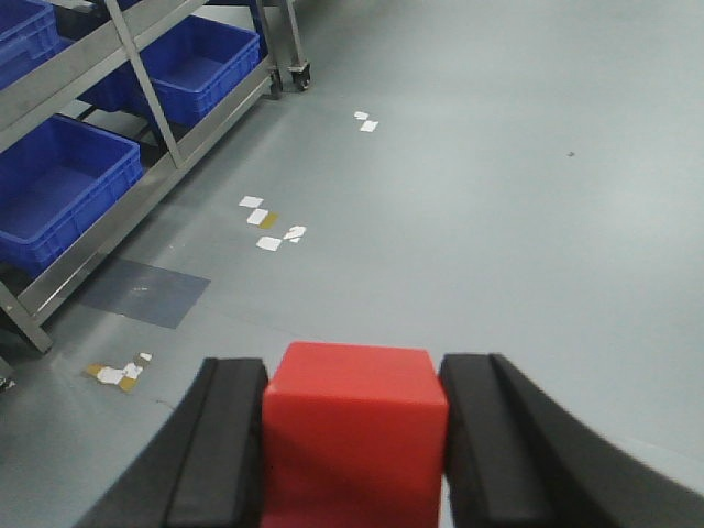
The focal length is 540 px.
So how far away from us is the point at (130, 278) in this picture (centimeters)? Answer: 158.4 cm
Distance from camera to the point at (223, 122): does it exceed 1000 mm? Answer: yep
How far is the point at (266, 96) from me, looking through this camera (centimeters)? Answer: 223.1 cm
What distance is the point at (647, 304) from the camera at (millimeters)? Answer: 1184 mm
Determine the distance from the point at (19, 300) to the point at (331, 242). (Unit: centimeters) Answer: 78.7 cm
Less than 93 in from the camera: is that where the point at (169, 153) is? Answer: yep
